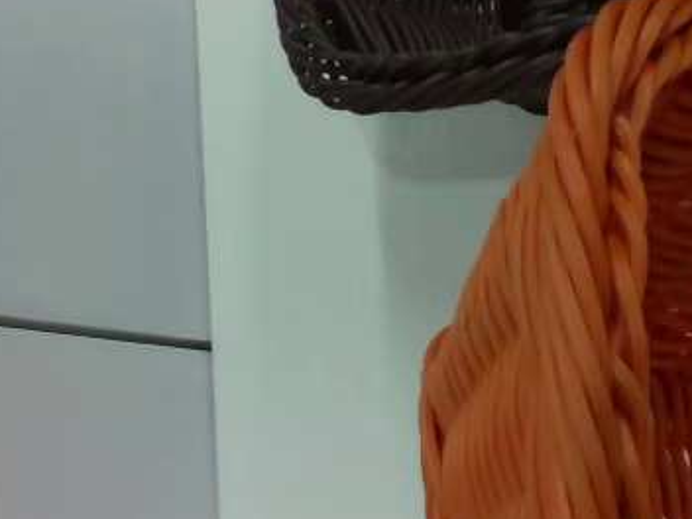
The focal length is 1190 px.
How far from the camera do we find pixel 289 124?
0.502 m

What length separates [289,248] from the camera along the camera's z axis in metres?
0.495

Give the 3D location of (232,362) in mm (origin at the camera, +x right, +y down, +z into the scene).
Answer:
(-48, 44, 511)

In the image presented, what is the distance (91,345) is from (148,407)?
0.130 ft

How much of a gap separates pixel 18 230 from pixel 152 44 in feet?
0.404

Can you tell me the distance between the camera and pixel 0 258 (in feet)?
1.407

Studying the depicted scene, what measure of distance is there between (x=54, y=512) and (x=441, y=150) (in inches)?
7.74

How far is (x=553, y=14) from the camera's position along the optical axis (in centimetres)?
42.1

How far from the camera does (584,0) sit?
0.414 meters

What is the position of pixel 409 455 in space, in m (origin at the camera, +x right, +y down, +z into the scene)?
(0.024, 0.073, 0.448)

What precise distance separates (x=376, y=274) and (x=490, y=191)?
57 mm

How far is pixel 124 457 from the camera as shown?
0.467m

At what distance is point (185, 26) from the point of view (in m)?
0.540

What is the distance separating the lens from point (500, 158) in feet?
1.440

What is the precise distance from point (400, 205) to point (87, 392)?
14.0cm

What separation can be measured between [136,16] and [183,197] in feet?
0.266

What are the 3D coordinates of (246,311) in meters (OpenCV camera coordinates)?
(-0.042, 0.022, 0.507)

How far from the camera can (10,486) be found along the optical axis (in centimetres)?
41.8
